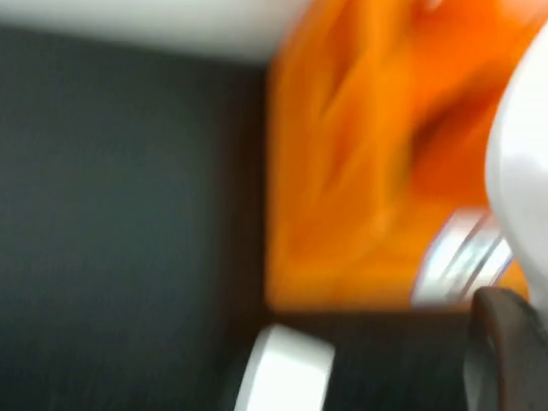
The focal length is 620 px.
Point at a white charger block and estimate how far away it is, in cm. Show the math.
Pixel: (290, 363)
Endpoints: (246, 368), (325, 390)
Apparent size = √((325 - 246)² + (390 - 368)²) = 82 px
True size ≈ 4.1 cm
Depth = focal length · true size / apparent size = 620 · 4.1 / 82 = 31.0 cm
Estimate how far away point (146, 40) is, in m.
0.355
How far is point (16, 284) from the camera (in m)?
0.297
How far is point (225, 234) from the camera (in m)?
0.342
